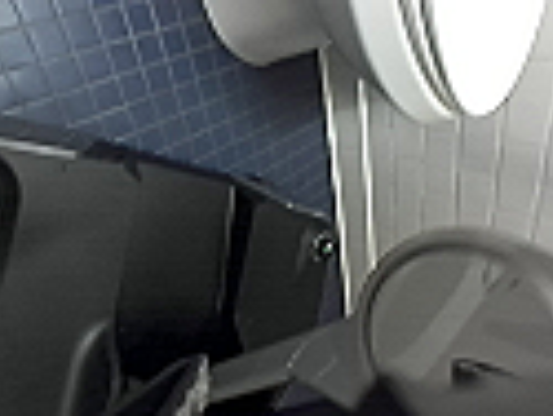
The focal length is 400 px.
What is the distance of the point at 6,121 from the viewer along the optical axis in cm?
42.4

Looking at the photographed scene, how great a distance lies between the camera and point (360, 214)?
1.038 meters

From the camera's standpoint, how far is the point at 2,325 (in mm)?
373

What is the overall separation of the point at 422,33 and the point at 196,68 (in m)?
0.482

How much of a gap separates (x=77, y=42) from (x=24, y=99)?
0.125 metres

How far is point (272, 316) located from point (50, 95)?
505mm

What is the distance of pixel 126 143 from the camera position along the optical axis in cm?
71.5

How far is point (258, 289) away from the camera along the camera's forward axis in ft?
2.046

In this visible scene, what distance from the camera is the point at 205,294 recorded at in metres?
0.593

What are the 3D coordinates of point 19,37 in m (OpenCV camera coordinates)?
(-0.379, -0.252, 0.567)

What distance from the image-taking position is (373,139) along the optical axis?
92.2cm

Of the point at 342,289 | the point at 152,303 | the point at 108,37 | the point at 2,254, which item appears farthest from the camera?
the point at 342,289

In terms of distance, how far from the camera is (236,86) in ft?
2.803

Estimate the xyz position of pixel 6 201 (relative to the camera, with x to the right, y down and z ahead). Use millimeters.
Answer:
(-258, -6, 363)

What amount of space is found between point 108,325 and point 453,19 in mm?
512

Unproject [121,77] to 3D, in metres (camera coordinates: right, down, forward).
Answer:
(-0.271, -0.228, 0.682)

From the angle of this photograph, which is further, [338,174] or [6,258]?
[338,174]

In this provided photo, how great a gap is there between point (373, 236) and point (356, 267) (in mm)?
161

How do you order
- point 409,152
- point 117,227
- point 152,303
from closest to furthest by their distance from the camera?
point 117,227, point 152,303, point 409,152

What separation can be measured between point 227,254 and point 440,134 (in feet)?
1.507

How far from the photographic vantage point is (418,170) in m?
0.846

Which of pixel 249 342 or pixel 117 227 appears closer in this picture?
pixel 117 227

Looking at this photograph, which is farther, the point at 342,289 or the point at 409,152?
the point at 342,289
